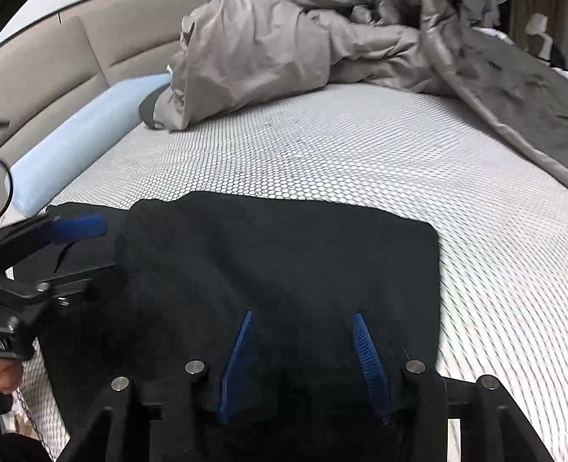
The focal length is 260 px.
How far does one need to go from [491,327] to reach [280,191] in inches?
9.87

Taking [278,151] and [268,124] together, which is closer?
[278,151]

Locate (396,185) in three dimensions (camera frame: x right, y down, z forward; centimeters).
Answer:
(12.8, -5.4, 28.0)

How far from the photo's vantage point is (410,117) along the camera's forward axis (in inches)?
16.98

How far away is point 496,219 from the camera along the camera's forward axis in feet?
0.727

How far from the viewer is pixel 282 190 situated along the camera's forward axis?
0.298 meters

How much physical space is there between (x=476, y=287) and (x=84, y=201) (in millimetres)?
620

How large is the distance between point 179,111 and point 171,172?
23.0 cm

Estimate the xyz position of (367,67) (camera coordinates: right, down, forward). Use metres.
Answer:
(0.218, -0.453, 0.592)

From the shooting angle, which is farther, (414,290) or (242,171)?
(242,171)

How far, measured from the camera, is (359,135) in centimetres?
38.9

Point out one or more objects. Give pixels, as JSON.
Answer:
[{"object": "beige headboard", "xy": [79, 57]}, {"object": "light blue pillow", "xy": [75, 146]}]

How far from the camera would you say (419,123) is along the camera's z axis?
0.410 metres

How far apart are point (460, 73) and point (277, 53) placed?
15.10 inches

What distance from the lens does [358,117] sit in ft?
1.453

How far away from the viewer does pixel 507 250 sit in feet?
0.622

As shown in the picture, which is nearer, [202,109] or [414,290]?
[414,290]

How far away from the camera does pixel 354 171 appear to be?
311mm
